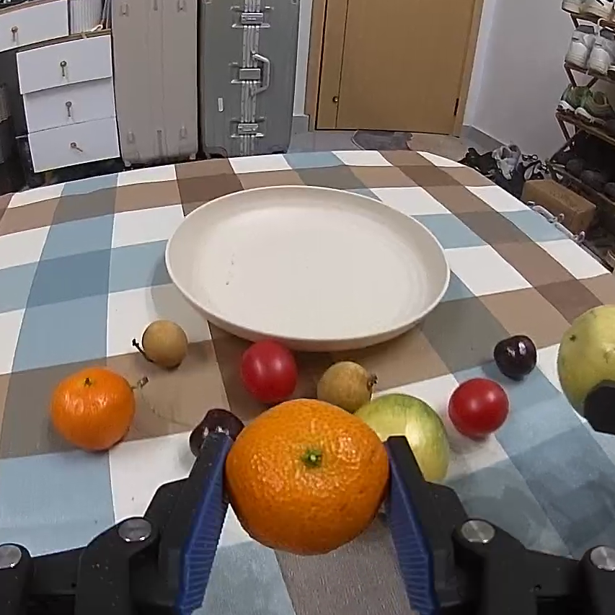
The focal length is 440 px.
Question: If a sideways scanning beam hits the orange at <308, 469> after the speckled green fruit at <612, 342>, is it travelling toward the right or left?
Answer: Left.

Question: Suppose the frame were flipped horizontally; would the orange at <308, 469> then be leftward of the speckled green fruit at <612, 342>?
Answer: No.

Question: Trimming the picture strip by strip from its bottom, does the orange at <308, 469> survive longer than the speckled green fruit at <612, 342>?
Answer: No.

